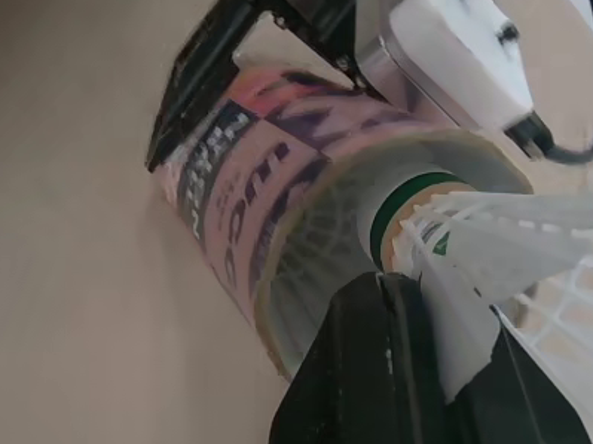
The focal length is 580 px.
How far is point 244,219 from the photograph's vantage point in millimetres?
139

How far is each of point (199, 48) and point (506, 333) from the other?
155 mm

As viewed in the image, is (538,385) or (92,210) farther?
(92,210)

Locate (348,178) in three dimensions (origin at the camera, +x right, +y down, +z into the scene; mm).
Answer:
(11, -9, 126)

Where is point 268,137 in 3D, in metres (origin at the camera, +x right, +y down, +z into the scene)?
(-0.007, -0.021, 0.145)

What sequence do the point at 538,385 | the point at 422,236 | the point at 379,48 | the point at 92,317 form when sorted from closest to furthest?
the point at 538,385 < the point at 422,236 < the point at 379,48 < the point at 92,317

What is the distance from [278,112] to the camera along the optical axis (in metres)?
0.15

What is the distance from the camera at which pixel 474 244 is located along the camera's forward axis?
8.3 centimetres

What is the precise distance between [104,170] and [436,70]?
0.14m

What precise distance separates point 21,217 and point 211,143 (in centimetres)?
7.9

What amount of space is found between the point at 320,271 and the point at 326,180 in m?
0.03

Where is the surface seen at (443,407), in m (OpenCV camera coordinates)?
(0.016, 0.020, 0.062)

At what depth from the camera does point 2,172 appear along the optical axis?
0.662 ft

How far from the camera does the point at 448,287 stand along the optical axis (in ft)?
0.25

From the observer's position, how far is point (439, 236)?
0.09 meters

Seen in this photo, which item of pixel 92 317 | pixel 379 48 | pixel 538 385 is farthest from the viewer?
pixel 92 317

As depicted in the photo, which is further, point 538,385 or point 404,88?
point 404,88

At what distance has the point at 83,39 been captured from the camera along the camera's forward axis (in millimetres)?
236

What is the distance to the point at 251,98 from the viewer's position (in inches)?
6.53

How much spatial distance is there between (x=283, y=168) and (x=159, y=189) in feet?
0.39

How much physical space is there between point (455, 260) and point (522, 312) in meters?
0.02

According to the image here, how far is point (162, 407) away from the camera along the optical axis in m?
0.22
